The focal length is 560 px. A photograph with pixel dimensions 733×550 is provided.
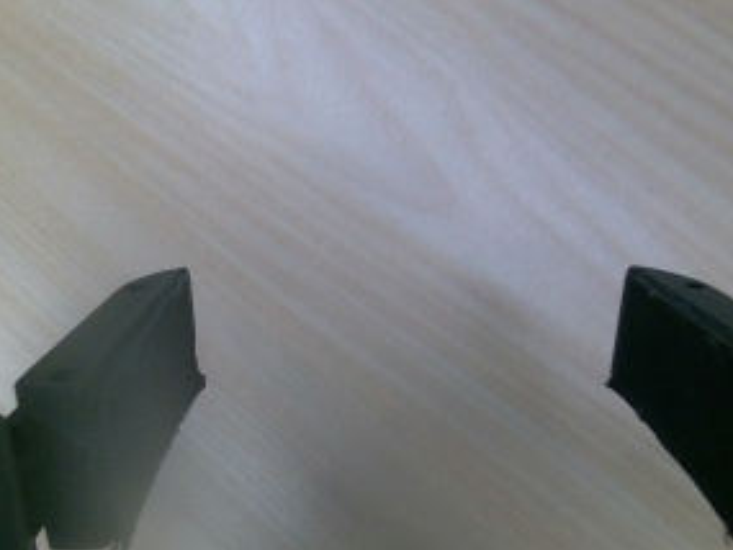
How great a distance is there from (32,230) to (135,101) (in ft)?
0.17

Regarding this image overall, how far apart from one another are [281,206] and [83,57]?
0.255 ft

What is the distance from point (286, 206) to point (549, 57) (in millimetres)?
84

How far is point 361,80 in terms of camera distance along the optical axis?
15.9 centimetres

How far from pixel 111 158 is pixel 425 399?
4.62 inches

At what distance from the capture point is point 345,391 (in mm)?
161

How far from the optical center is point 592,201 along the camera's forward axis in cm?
15.4

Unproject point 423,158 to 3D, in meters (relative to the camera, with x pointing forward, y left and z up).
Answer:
(0.158, -0.016, 0.033)

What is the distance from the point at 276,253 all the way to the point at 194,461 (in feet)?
0.22

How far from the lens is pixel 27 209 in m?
0.17

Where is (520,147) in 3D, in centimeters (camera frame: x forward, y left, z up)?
(15.5, -4.3, 3.5)

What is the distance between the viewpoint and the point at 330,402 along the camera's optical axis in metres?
0.16

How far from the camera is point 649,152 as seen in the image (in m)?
0.15

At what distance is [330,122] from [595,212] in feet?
0.26

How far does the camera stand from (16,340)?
170 millimetres

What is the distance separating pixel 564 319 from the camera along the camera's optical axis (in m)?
0.15

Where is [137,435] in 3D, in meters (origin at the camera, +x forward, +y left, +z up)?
(0.075, 0.031, -0.022)

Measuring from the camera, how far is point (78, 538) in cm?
6.8
